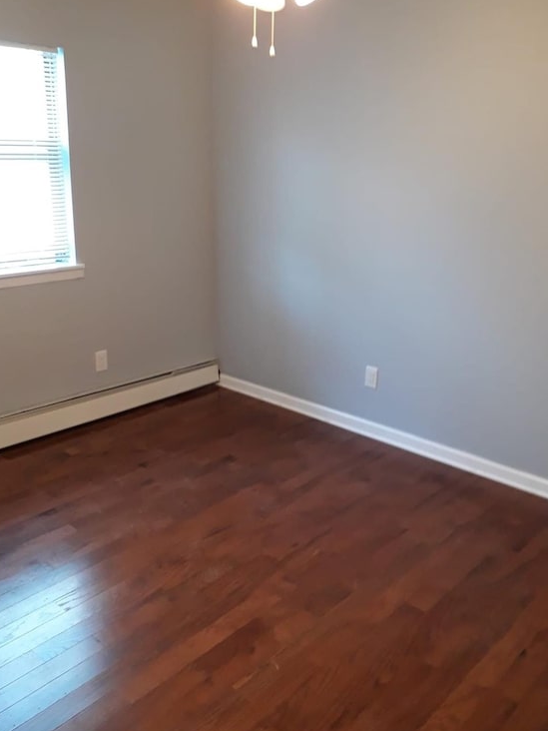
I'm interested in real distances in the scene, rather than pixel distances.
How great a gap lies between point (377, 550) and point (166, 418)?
5.28 feet

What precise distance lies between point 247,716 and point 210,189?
297 centimetres

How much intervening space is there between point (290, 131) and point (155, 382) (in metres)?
1.62

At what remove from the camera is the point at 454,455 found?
10.6 feet

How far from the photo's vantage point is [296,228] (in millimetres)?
3624

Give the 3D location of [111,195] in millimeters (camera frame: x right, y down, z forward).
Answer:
(-860, -900, 3508)

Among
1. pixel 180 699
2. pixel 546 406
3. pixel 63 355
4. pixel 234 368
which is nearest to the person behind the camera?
pixel 180 699

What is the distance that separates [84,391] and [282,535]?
155 cm

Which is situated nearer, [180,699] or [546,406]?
[180,699]

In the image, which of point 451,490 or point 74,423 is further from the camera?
point 74,423

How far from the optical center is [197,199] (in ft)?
12.9

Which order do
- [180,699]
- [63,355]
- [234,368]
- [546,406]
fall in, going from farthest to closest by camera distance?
[234,368]
[63,355]
[546,406]
[180,699]

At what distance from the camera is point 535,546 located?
260 centimetres

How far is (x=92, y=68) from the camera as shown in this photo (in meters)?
3.28

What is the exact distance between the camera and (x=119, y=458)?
326 centimetres

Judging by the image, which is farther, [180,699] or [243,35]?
[243,35]

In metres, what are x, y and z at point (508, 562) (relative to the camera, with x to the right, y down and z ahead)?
(0.88, 0.74, 2.50)

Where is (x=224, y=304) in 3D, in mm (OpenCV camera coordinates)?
(-312, -384, 4152)

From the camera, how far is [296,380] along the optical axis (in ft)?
12.6

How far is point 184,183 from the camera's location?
12.6ft

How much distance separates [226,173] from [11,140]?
4.09 feet

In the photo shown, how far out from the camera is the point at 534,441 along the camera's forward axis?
9.72 ft

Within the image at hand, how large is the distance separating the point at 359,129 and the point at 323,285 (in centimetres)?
81
